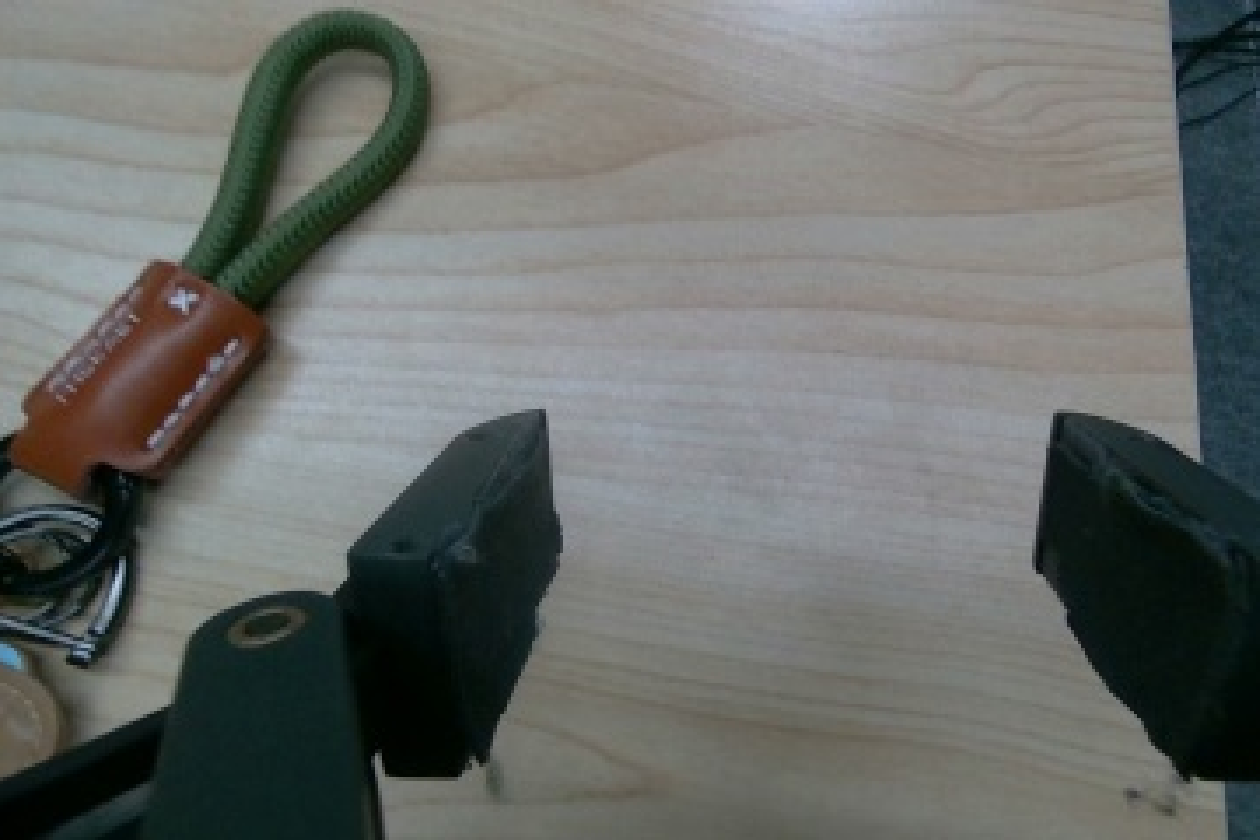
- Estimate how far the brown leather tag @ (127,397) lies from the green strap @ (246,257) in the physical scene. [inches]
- approximately 1.2 inches
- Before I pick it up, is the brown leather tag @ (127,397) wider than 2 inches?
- no
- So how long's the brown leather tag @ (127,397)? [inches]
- approximately 1.5 inches
